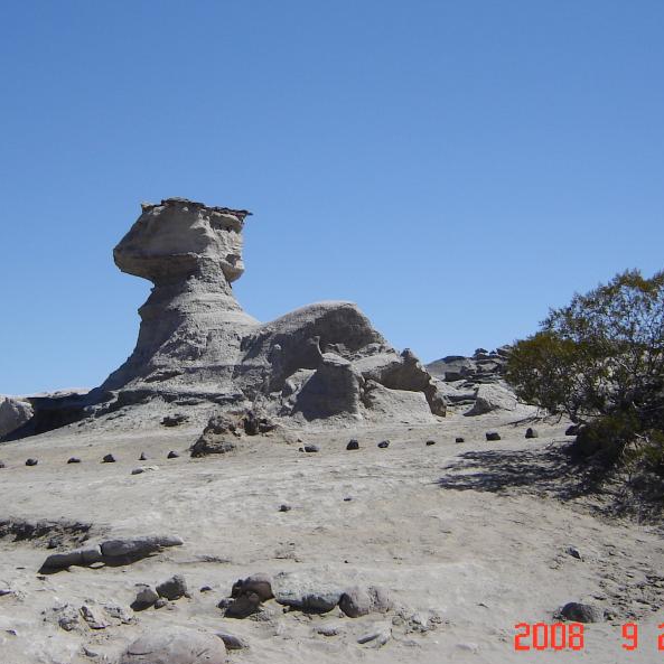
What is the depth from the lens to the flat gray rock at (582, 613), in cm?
779.7
